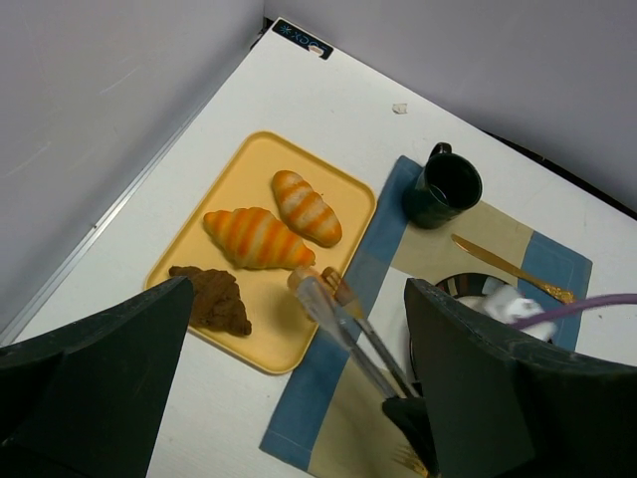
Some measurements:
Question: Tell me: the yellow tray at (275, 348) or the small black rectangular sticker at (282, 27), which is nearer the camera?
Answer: yellow tray

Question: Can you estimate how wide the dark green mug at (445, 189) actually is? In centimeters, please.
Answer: 8.0

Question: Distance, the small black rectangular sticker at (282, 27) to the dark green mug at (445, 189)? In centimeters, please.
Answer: 40.5

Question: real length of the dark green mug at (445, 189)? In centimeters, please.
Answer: 11.6

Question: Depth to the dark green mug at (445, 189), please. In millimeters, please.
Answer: 601

